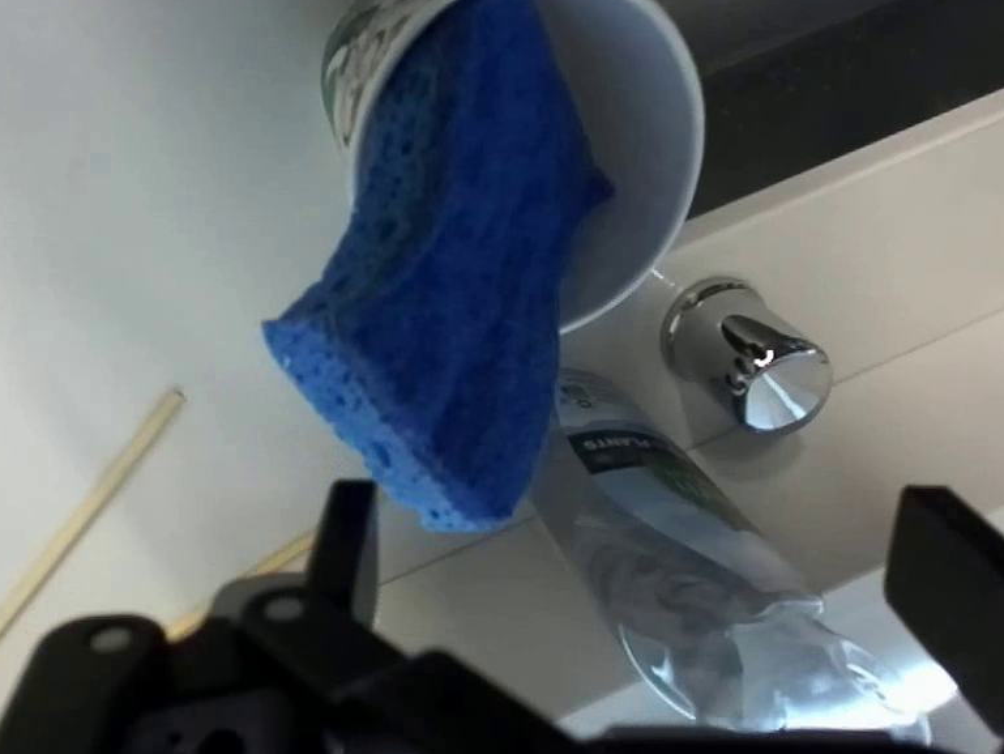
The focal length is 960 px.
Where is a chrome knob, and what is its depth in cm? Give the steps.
Position in the image: (733, 346)
Opposite edges: (678, 298), (811, 418)
Apparent span = √((811 - 678)² + (418 - 298)²) = 179 px
Real span ≈ 7.1 cm
Distance from the camera = focal length × real span / apparent span = 960 × 7.1 / 179 = 38.1 cm
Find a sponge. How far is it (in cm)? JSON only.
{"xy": [413, 344], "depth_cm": 18.1}
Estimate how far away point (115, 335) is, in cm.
32.7
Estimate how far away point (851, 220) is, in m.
0.399
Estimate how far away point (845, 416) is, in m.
0.423
